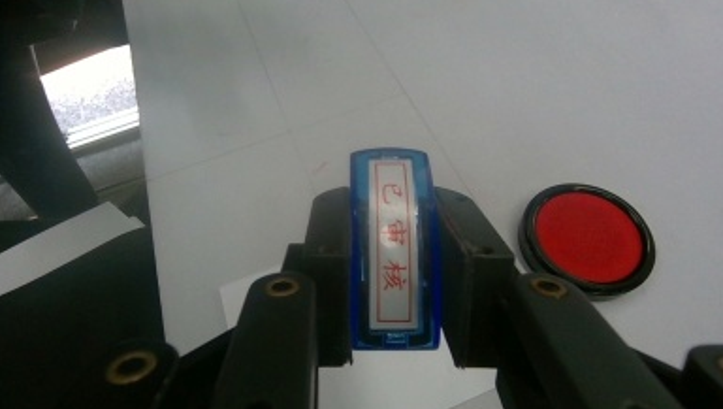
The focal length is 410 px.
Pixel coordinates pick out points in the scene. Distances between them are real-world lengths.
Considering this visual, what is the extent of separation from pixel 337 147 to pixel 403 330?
0.690 ft

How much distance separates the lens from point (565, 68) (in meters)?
0.313

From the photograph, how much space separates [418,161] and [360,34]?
27.8 centimetres

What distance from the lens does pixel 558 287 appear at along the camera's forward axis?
0.073m

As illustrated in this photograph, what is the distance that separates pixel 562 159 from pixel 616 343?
9.39 inches

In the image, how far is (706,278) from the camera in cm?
22.5

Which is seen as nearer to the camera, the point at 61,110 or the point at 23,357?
the point at 23,357

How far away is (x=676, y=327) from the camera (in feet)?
0.699

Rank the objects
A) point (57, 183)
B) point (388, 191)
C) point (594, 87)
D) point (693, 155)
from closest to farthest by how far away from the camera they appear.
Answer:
1. point (388, 191)
2. point (693, 155)
3. point (594, 87)
4. point (57, 183)

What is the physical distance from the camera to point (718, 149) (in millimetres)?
267

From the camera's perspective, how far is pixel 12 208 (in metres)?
1.112

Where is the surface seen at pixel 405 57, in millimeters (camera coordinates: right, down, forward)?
(36, -119, 330)

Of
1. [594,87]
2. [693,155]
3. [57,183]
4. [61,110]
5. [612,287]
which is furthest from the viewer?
[61,110]

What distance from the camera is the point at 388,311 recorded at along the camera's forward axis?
9.0 cm

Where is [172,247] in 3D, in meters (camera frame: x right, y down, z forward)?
(-0.120, 0.027, 0.256)

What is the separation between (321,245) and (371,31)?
313mm

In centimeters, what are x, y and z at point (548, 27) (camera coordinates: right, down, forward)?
(15.5, -14.7, 33.8)

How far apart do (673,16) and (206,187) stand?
15.46 inches

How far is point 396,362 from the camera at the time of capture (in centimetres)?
21.3

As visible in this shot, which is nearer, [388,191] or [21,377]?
[388,191]

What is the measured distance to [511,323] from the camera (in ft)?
0.235

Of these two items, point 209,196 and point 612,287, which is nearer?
point 612,287
